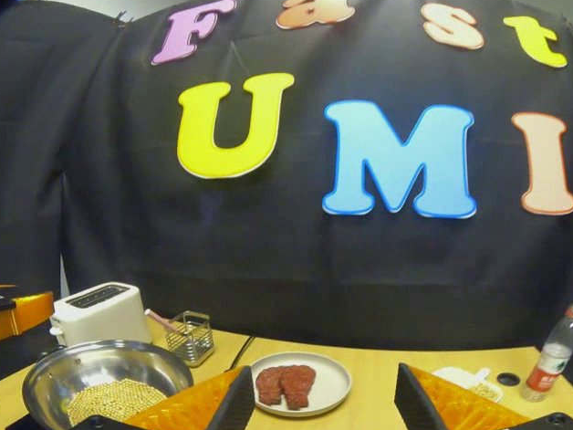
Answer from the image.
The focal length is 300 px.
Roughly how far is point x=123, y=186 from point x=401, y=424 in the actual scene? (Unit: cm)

96.9 cm

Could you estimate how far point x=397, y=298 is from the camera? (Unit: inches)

24.7 in

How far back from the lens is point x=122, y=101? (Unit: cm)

84.1 cm

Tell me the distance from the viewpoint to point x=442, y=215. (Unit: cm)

60.0 cm

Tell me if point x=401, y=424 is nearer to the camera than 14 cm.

no

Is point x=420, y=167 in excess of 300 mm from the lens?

yes

